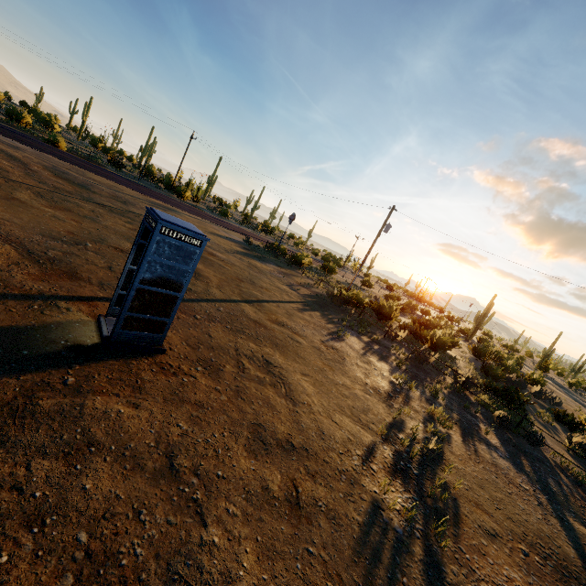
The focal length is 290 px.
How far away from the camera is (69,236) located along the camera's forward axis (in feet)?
32.8

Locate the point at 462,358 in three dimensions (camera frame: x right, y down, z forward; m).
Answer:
(14.56, 5.61, 25.11)

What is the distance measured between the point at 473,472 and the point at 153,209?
34.0 feet

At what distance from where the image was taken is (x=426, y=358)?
53.5ft

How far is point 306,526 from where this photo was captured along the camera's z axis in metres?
4.20

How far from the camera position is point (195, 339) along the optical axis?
7.59 metres

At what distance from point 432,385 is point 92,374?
548 inches

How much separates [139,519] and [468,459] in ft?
29.7

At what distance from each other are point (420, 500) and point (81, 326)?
7.66m

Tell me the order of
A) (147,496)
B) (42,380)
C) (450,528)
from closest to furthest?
(147,496), (42,380), (450,528)

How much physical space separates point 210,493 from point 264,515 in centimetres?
81

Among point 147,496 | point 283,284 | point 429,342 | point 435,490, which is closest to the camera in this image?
point 147,496

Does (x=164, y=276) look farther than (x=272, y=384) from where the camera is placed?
No

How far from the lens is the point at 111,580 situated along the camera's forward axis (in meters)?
2.72

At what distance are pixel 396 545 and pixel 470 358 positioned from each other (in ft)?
96.9

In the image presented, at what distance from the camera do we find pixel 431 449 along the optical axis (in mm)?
8047

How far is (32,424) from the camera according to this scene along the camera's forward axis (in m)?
3.66

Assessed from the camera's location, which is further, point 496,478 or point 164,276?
point 496,478

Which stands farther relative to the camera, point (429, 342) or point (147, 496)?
point (429, 342)

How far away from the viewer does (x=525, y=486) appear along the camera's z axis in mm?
8688

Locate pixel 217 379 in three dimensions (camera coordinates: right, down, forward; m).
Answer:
(-1.66, 1.90, 6.45)

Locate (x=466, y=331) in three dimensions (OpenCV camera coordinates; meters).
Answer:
(29.87, 6.70, 50.44)

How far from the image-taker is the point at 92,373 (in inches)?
192
